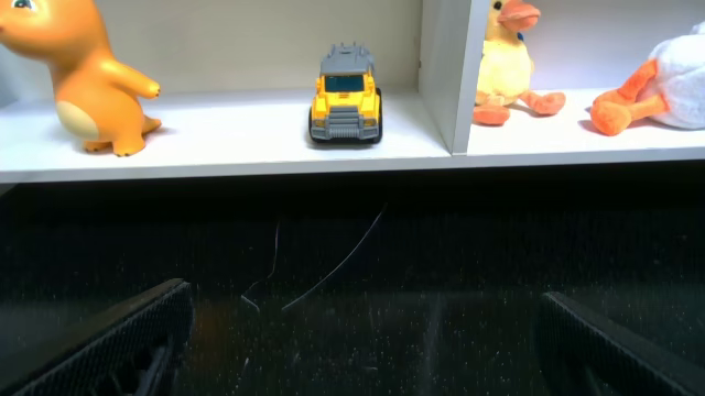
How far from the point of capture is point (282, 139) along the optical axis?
330 mm

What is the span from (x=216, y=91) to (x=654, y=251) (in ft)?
1.651

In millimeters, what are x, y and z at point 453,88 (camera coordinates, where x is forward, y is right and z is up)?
(284, 87, 88)

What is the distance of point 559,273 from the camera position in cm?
30.5

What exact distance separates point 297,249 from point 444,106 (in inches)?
7.43

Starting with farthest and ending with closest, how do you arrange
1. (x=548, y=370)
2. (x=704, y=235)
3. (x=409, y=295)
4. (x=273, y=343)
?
(x=704, y=235) > (x=409, y=295) > (x=273, y=343) > (x=548, y=370)

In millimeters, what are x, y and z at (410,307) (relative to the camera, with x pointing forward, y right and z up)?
(283, 52, -86)

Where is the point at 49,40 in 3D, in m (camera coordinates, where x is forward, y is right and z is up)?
(0.257, -0.215, 0.115)

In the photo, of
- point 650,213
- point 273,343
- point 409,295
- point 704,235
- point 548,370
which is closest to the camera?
point 548,370

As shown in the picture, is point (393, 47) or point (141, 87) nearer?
point (141, 87)

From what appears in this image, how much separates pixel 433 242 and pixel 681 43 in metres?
0.262

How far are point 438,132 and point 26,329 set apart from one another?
0.379 meters

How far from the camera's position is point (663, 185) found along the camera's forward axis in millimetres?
406

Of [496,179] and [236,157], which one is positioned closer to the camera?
[236,157]

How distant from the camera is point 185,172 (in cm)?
30.1

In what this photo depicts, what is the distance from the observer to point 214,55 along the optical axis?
1.424 feet

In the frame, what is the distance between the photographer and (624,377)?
6.6cm

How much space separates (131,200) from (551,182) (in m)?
0.507

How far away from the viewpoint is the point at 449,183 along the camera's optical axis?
432 millimetres

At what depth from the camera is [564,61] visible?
0.406 m

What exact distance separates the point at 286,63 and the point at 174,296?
0.398 metres

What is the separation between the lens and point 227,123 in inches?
14.45

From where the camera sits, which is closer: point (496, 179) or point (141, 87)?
point (141, 87)
